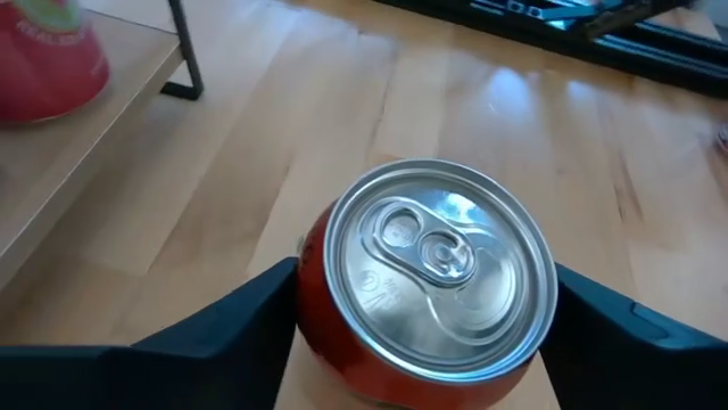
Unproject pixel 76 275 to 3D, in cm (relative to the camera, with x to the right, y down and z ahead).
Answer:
(-14.6, 3.3, 18.3)

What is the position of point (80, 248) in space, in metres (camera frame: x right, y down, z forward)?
(-0.150, 0.021, 0.190)

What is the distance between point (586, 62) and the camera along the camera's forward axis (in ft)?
1.189

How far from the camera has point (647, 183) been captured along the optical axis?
28.6 cm

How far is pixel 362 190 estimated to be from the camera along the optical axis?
8.8 cm

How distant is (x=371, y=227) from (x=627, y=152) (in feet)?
1.012

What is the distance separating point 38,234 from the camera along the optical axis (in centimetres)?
15.3

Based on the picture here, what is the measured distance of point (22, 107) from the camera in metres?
0.157

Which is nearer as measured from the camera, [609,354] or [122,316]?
[609,354]

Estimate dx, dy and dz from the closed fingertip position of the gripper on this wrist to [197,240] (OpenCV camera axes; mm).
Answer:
(-104, -2, 94)

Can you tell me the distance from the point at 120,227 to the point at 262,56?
169 millimetres

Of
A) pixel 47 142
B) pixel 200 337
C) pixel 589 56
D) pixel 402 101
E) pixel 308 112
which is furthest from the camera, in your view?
pixel 589 56

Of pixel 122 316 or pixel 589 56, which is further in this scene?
pixel 589 56

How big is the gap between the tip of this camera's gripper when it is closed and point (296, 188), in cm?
13.8

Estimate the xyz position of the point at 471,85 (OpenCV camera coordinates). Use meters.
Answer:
(0.089, -0.105, 0.314)

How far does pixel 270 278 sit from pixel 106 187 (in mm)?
179

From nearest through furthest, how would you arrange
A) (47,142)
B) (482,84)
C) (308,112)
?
(47,142), (308,112), (482,84)

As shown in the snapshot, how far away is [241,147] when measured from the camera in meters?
0.242

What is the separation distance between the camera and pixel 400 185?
92mm

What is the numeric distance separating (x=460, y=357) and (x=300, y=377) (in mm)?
124

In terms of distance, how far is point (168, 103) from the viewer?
0.251 metres

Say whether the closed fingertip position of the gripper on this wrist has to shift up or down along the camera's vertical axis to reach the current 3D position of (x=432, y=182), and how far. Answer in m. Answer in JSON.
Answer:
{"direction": "up", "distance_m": 0.026}

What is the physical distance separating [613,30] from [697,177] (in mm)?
153

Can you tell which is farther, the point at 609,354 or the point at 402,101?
the point at 402,101

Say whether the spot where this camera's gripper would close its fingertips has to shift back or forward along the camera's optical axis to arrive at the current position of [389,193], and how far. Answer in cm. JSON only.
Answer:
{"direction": "back", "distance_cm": 2.0}

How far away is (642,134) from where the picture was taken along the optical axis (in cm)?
31.7
